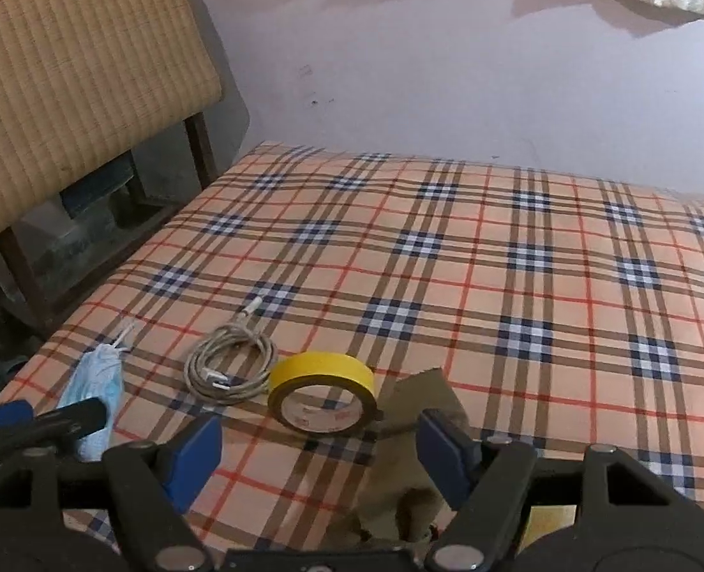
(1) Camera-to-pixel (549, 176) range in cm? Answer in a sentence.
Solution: I'd estimate 49.1 centimetres.
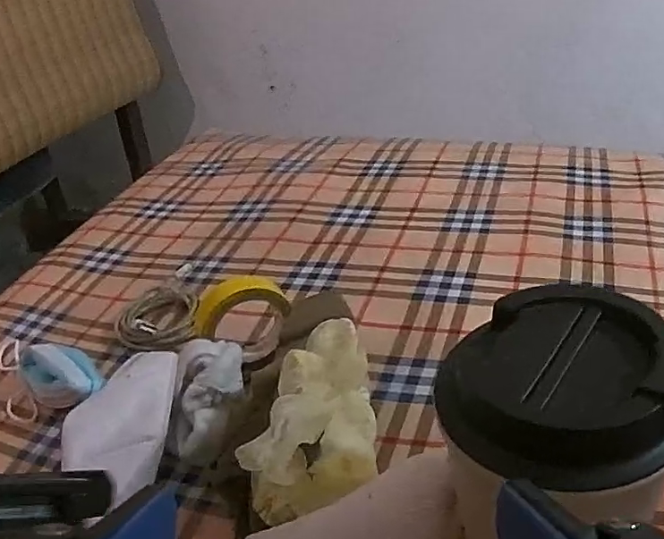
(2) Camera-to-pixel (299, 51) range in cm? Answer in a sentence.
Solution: I'd estimate 119.0 centimetres.
